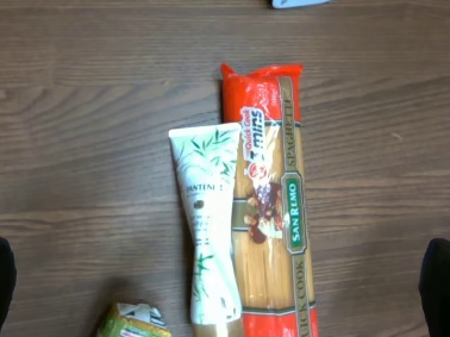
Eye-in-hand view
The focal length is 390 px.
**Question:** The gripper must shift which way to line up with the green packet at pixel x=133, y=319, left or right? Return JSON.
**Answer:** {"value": "left"}

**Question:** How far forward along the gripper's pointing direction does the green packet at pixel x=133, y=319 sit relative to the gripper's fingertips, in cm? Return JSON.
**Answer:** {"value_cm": 15.4}

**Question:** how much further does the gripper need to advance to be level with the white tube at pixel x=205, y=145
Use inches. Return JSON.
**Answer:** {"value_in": 10.5}

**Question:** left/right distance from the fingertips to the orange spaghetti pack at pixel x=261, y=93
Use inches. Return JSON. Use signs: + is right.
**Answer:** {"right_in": 2.1}

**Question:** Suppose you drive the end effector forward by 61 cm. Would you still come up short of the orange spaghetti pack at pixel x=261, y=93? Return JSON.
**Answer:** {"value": false}

